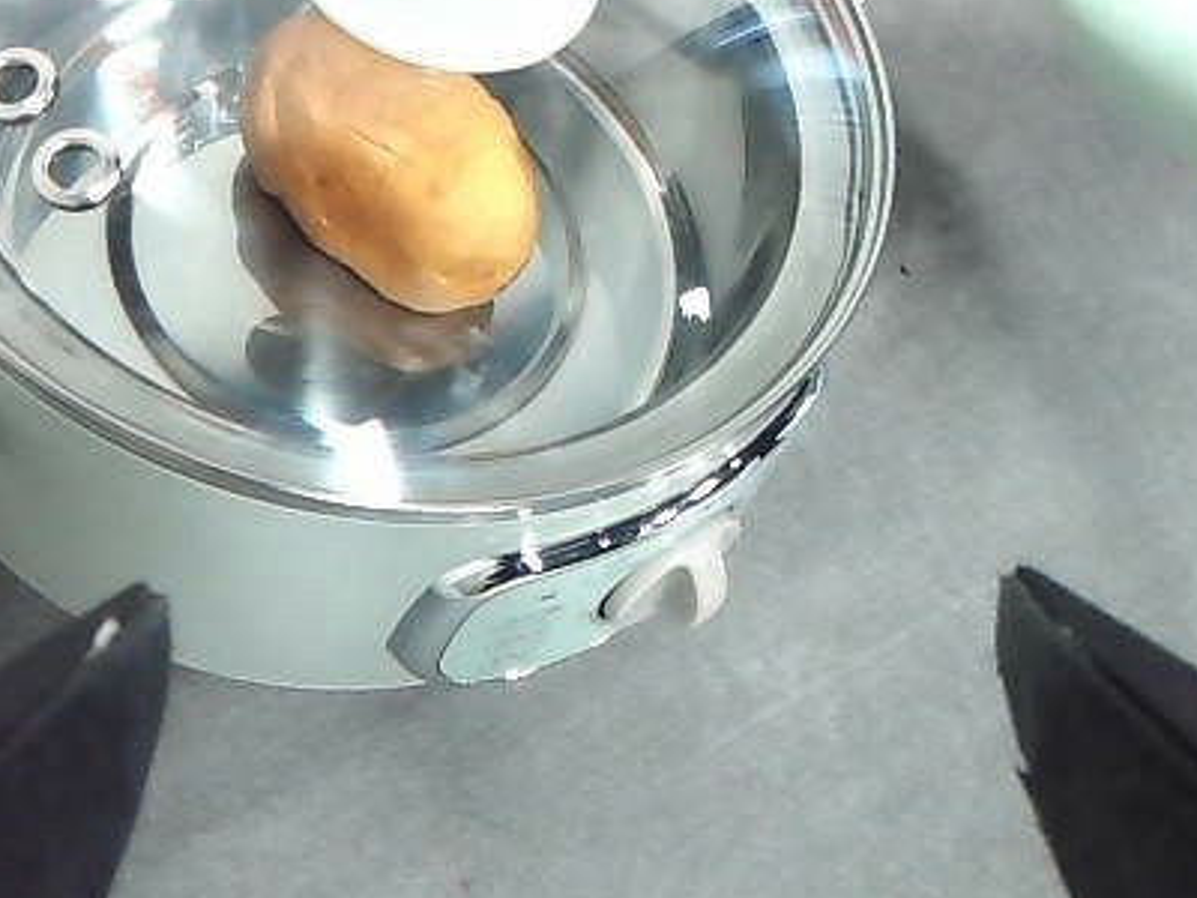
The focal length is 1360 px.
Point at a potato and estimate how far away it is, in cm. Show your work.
Location: (396, 160)
Endpoints: (244, 109), (536, 233)
Apparent size = sqrt((536 - 244)**2 + (233 - 109)**2) = 317 px
Physical size ~ 8.4 cm
Depth = focal length * physical size / apparent size = 1360 * 8.4 / 317 = 36.0 cm
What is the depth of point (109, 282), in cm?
36.5
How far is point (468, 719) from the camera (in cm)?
38.0
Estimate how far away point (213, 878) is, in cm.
34.3
